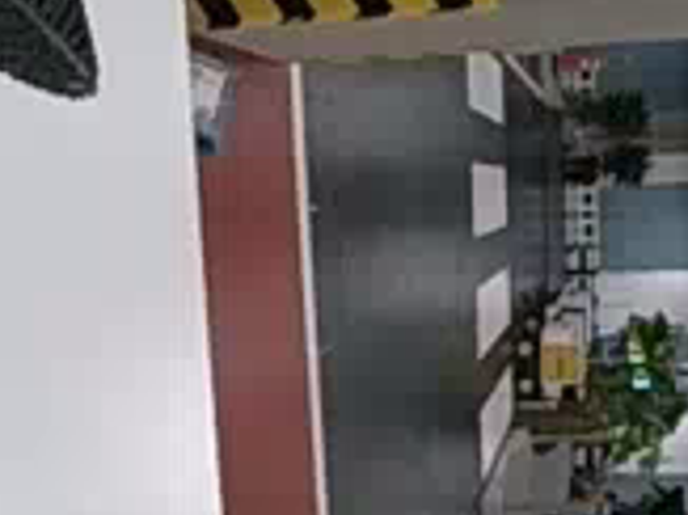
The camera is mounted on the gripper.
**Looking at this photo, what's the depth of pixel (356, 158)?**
About 3.99 metres

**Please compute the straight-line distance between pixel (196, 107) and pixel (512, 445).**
About 6.58 metres

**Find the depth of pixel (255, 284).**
About 2.84 metres

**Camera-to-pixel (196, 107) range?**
About 2.22 metres

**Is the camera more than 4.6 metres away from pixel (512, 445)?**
Yes

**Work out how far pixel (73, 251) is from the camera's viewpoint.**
About 0.49 metres

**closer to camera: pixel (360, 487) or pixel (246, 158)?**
Pixel (246, 158)

